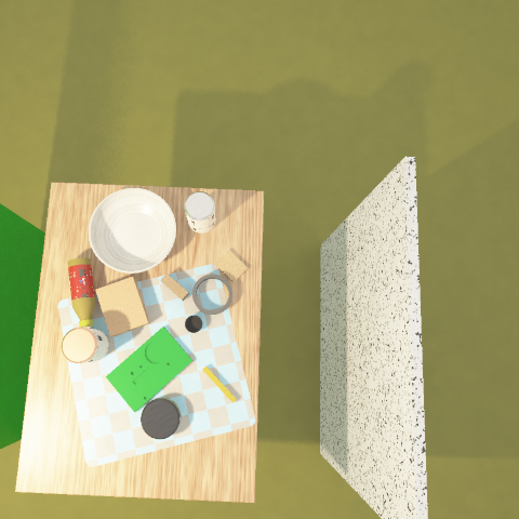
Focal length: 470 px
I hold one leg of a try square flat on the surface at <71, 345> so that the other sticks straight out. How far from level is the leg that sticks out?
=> Approximately 90 deg.
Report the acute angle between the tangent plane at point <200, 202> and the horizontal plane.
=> Approximately 0 deg.
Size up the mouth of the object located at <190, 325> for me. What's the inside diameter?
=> Approximately 0.04 metres.
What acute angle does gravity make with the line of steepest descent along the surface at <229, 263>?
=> Approximately 90 deg.
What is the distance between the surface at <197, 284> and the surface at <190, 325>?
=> Approximately 0.10 metres.
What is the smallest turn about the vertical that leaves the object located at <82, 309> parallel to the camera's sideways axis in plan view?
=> Approximately 80 deg.
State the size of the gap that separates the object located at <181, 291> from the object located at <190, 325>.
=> Approximately 0.04 metres.
